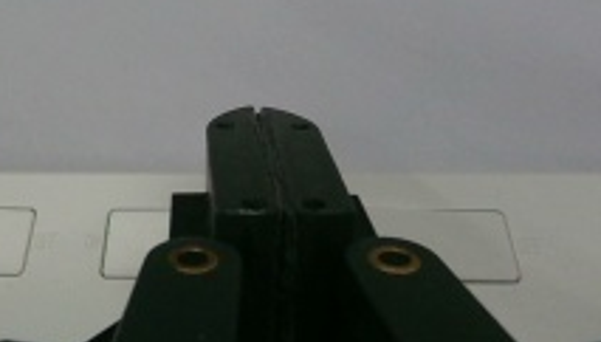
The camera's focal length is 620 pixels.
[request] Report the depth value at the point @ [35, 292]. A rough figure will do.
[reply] 11 cm
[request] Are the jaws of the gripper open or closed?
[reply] They are closed.
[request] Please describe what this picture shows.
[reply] A black gripper with brass-coloured rings extends over a pale surface marked with thin rounded rectangular outlines, against a plain grey background.
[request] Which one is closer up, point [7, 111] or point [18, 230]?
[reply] point [18, 230]
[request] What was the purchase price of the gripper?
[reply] The photo cannot tell.
